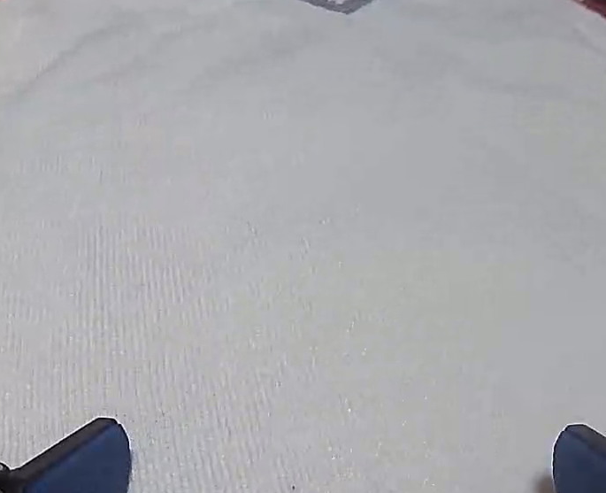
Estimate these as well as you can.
1. Looking at this photo, what's the depth of the surface at (199, 108)?
It's roughly 26.0 cm from the lens.
2. By what amount is the surface at (210, 196) deeper than the surface at (426, 422)?
It's 5.4 cm farther away.
3. How far does the surface at (506, 70) lie from the point of view of this shot?
Roughly 31.9 cm from the viewpoint.
